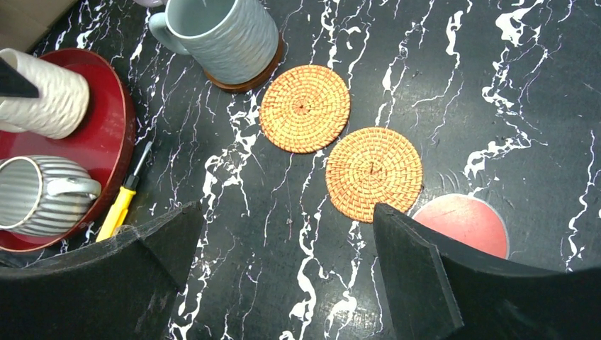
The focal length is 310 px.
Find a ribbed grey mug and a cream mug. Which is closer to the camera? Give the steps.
Ribbed grey mug: pixel (49, 189), depth ≈ 34.2 cm
Cream mug: pixel (49, 115), depth ≈ 40.3 cm
Compare the depths: 34.2 < 40.3
Closer to the camera: ribbed grey mug
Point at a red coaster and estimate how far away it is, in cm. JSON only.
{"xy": [458, 215], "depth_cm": 28.6}
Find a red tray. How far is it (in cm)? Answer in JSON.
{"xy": [96, 146], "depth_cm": 43.7}
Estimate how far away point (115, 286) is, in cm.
8.0
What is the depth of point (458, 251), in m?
0.085
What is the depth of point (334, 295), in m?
0.304
